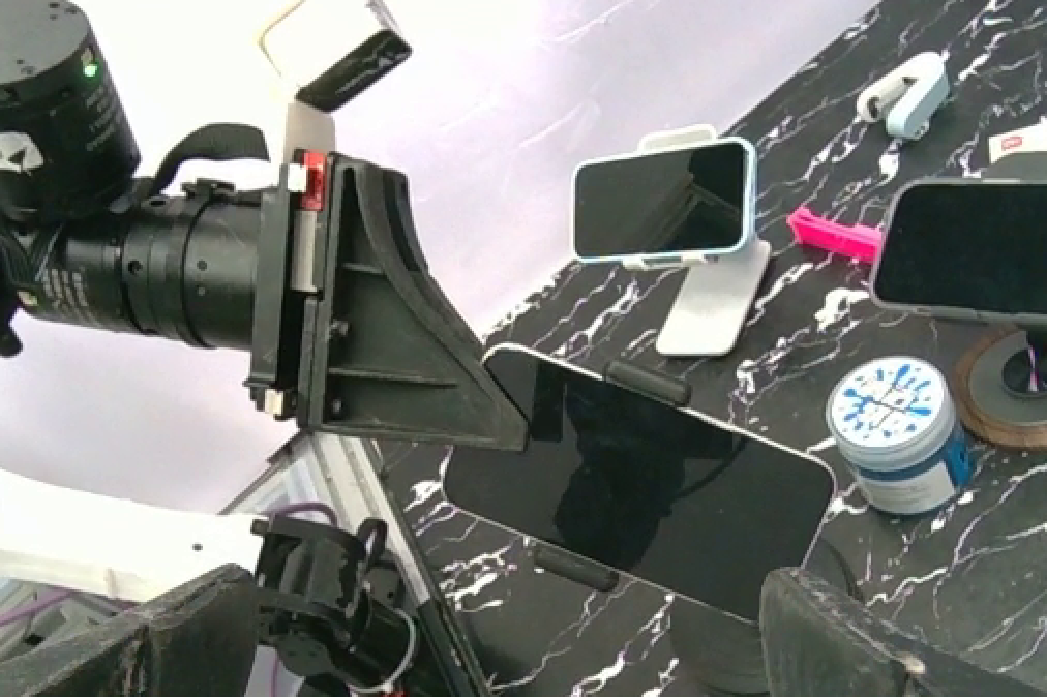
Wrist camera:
If this photo were flipped top to bottom, which half would the part of the phone stand at (1041, 379) appear in, left or right?
=> Right
Rotate the picture 90 degrees clockwise: which edge, bottom or top, is the phone stand at (1041, 379) now closer to?
=> Bottom
